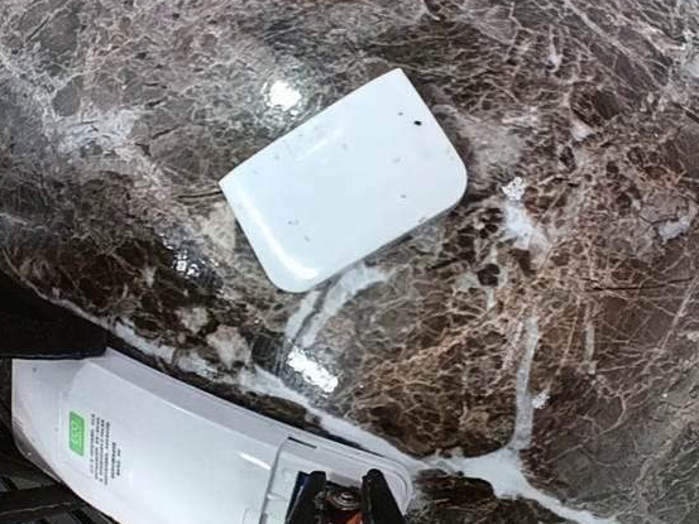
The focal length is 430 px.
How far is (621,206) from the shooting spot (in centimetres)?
9.8

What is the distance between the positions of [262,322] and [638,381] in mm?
106

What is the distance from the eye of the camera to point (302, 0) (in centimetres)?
11.2

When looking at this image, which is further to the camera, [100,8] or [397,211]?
[100,8]

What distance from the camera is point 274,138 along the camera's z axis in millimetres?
114

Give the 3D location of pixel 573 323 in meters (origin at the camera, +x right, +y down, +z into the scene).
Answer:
(0.058, 0.016, 0.101)

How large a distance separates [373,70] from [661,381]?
0.117 meters

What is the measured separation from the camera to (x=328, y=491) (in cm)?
9.7

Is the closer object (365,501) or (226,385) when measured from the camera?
(365,501)

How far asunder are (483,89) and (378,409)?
89 millimetres

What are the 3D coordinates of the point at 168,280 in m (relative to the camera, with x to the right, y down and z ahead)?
(-0.054, 0.006, 0.121)

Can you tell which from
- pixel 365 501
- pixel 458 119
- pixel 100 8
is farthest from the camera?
pixel 100 8

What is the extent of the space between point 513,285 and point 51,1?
20.8cm

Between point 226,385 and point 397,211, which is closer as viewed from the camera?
point 397,211

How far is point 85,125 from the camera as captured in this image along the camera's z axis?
12.7cm

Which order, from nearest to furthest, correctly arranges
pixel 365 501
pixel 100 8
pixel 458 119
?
pixel 365 501, pixel 458 119, pixel 100 8

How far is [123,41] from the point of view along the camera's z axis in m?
0.124

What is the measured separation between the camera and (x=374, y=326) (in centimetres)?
11.0

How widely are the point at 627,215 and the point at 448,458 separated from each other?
0.081m

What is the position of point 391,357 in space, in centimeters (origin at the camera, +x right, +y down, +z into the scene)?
(1.1, 2.5, 11.0)

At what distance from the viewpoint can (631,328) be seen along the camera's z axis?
98mm

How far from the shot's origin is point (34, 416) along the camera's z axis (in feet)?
0.371

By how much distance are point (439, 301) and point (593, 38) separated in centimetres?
8.6
